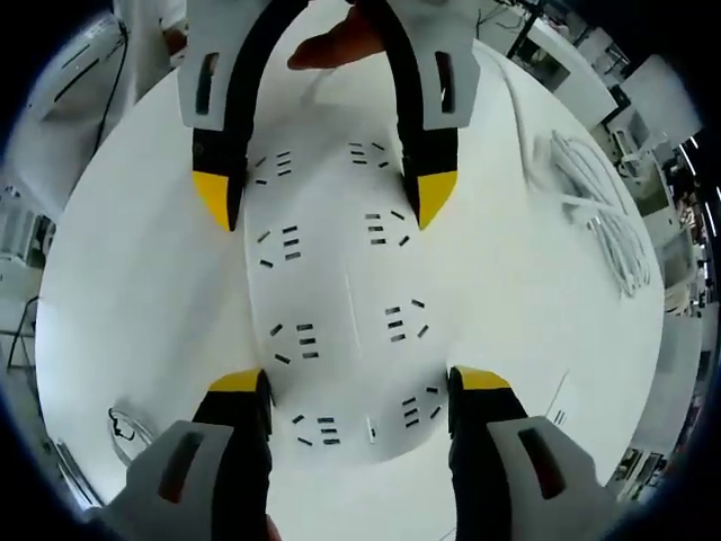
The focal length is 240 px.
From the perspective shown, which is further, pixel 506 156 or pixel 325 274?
pixel 506 156

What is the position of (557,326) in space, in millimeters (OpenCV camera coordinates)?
(167, 48, 146)

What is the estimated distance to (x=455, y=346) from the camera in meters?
0.134

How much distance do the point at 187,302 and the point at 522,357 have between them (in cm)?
23.4

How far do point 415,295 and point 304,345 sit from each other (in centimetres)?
5.6

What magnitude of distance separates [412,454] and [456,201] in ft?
0.576

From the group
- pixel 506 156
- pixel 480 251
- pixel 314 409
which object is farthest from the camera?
pixel 506 156

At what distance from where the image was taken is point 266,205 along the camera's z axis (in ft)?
0.367

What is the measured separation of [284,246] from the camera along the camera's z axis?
107mm

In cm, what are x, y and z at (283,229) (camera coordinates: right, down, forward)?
(-3.7, -1.9, 10.9)

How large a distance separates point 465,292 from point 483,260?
0.089ft

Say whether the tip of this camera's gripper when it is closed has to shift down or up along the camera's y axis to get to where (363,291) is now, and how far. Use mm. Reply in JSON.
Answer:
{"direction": "up", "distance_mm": 46}

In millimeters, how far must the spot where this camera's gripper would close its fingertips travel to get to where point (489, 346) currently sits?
76

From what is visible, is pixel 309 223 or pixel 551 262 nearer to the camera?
pixel 309 223

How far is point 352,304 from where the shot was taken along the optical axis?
10.3 cm

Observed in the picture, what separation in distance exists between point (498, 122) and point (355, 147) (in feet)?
0.568

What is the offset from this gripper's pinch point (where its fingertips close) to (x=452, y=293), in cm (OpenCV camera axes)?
(4.6, -4.0, 1.2)

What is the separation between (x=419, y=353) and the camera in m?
0.106

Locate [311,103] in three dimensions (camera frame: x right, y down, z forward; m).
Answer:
(-0.039, -0.134, 0.155)

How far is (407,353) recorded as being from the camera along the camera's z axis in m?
0.104

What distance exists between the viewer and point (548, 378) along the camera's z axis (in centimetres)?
13.8

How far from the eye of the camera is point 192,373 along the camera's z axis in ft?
0.370

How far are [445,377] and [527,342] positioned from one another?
0.293ft

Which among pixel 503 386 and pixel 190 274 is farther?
pixel 190 274

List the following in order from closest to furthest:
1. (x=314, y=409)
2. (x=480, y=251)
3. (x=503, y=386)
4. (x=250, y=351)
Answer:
(x=503, y=386), (x=314, y=409), (x=250, y=351), (x=480, y=251)

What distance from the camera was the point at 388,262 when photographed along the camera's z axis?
11.0 centimetres

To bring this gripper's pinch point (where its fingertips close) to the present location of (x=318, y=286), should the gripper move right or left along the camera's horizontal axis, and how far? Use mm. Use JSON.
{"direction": "left", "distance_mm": 30}
